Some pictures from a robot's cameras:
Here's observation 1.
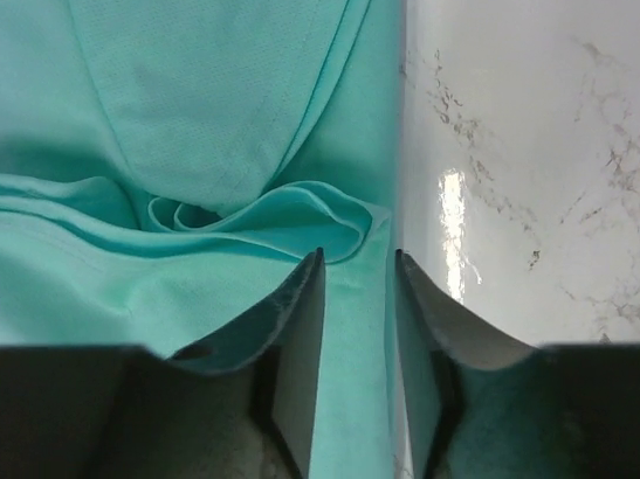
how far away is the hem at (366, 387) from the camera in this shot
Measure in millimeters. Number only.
200
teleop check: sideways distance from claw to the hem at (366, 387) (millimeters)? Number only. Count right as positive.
+3
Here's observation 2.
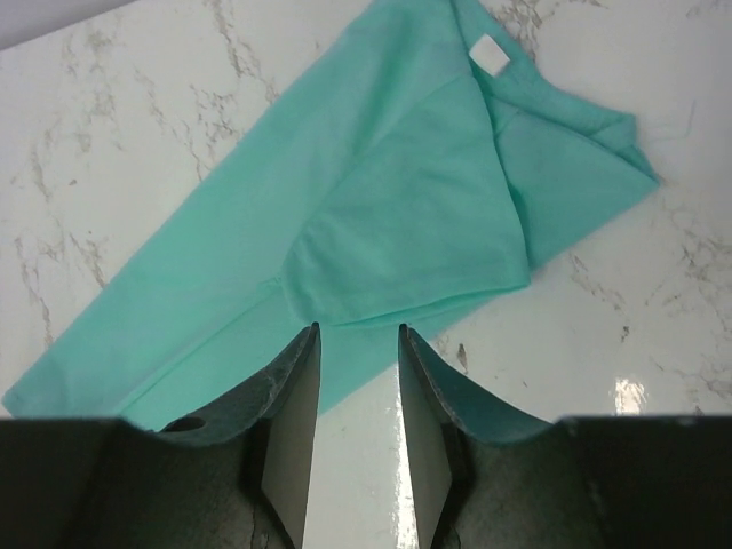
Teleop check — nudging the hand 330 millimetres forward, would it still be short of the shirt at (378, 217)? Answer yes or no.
No.
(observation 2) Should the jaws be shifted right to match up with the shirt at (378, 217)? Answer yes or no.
Yes.
